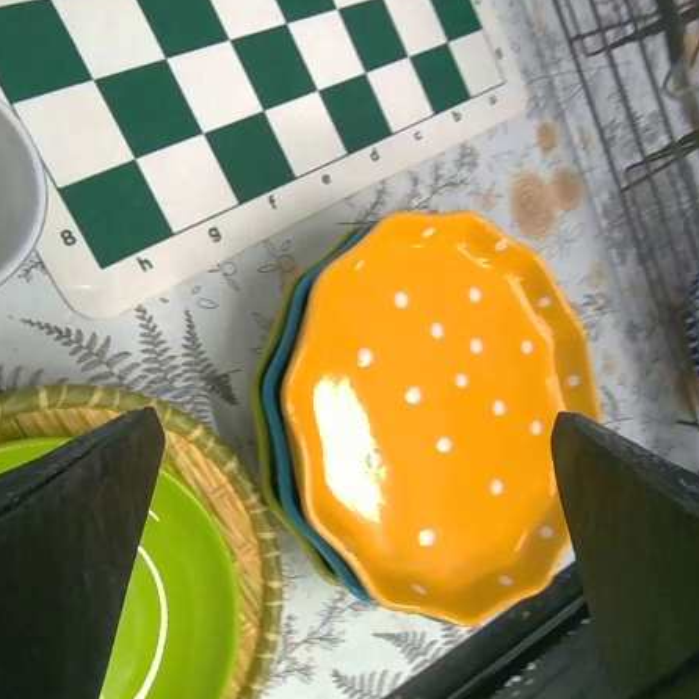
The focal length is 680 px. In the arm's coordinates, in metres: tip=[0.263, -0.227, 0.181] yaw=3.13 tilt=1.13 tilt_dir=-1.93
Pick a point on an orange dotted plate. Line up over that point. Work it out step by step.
Orange dotted plate: at (430, 414)
Going straight down, the gripper lands at: (122, 433)
Gap right in the image ≈ 0.132 m
Gap up in the image ≈ 0.010 m
Image right, in the arm's axes = (cos(yaw), sin(yaw)) = (cos(3.13), sin(3.13)) = (-1.000, 0.012)
Image up, in the arm's axes = (-sin(yaw), cos(yaw)) = (-0.012, -1.000)
Move = gap right * image right + gap up * image up = 0.132 * (-1.000, 0.012) + 0.010 * (-0.012, -1.000) = (-0.132, -0.008) m
Target = tip + move = (0.263, -0.227) + (-0.132, -0.008) = (0.131, -0.235) m
Distance to move = sqrt((-0.132)^2 + (-0.008)^2) = 0.132 m
Lined up before the move (within 0.02 m)? 0.132 >= 0.02, so no
